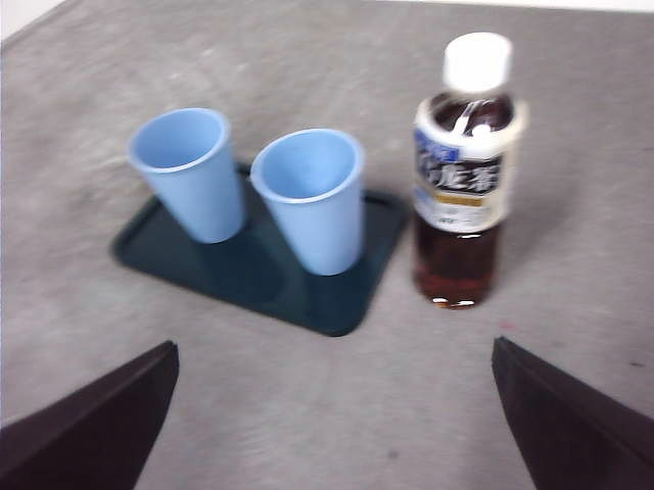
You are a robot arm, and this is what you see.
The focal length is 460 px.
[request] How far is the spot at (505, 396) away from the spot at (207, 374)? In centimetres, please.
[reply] 29.6 centimetres.
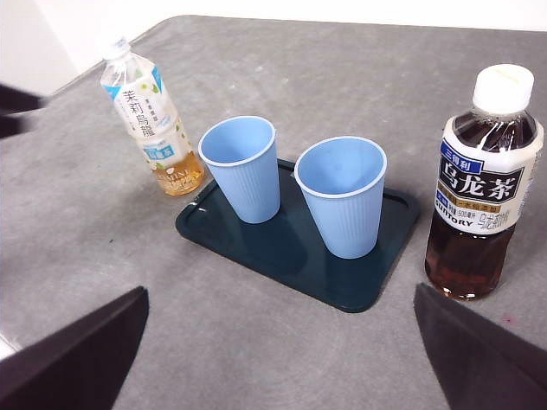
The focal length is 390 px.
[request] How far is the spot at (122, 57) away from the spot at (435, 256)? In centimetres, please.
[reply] 35.6 centimetres.
